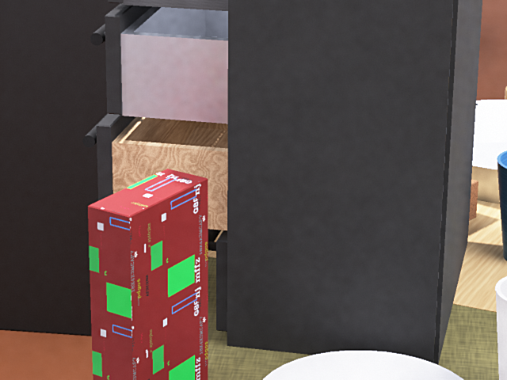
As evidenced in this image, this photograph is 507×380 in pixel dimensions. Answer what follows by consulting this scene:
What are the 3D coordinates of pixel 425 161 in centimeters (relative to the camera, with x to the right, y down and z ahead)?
(13.0, -2.2, 119.2)

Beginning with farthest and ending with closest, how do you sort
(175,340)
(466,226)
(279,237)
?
(466,226) → (279,237) → (175,340)

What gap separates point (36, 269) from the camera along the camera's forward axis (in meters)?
2.687

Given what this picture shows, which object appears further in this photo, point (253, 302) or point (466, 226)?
point (466, 226)

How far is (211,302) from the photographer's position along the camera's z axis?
1363mm

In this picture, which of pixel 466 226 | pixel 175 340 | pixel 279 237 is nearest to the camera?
pixel 175 340

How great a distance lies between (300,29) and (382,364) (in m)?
0.270

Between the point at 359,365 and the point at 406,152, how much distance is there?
0.173 meters

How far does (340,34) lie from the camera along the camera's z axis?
3.847ft

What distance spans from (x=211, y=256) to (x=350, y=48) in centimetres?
34.6

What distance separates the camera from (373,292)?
1.239m

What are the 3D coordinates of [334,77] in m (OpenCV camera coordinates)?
(0.061, -0.084, 1.185)

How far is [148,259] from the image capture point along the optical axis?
1.110 meters

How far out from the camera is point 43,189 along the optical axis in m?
2.633

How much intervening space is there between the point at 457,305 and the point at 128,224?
15.40 inches

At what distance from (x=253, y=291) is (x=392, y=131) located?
0.587ft

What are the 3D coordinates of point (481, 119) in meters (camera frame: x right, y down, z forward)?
(0.255, -0.079, 1.762)

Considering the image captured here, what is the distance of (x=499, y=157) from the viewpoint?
143.8 cm

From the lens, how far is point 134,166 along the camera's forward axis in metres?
1.259

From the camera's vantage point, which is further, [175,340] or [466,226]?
[466,226]

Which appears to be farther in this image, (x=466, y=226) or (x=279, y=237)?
(x=466, y=226)

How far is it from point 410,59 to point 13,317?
5.500 feet

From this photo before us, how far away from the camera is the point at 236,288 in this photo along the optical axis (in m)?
1.264
